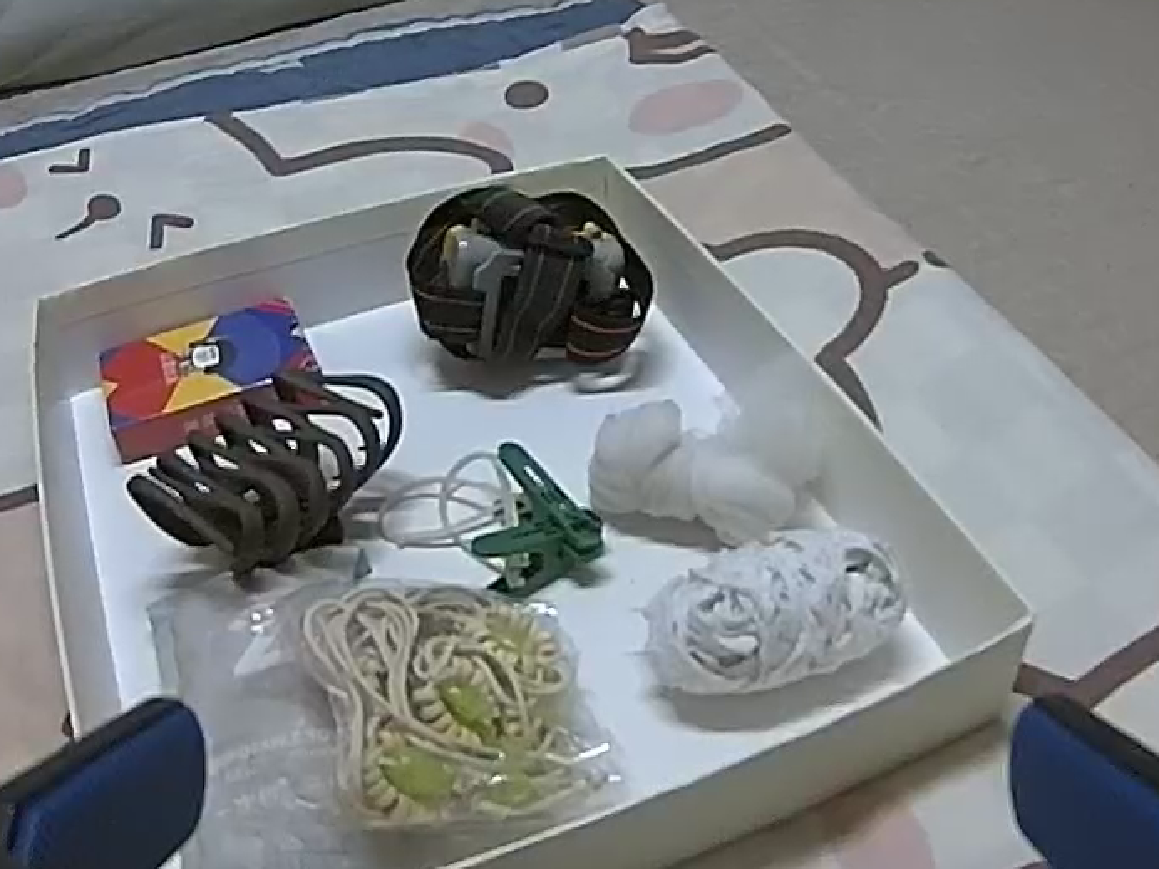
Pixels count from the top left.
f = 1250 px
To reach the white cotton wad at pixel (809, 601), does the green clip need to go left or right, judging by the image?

right

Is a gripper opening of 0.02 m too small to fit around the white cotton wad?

yes

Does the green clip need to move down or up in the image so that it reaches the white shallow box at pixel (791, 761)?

down

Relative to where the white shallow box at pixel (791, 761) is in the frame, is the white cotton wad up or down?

up

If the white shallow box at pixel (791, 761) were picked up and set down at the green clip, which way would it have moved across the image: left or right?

left

